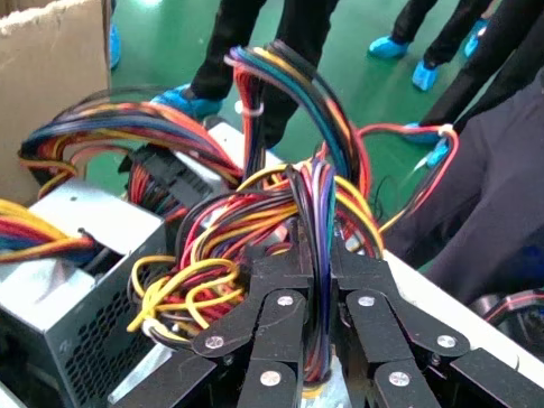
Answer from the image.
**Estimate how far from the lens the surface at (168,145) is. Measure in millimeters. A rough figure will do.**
~286 millimetres.

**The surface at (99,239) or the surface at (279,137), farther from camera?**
The surface at (279,137).

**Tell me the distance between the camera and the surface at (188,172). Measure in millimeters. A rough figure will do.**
~289 millimetres.

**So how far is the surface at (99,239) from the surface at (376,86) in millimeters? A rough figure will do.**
~2109 millimetres.

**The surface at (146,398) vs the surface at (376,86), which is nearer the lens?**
The surface at (146,398).

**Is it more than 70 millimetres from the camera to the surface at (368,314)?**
Yes.

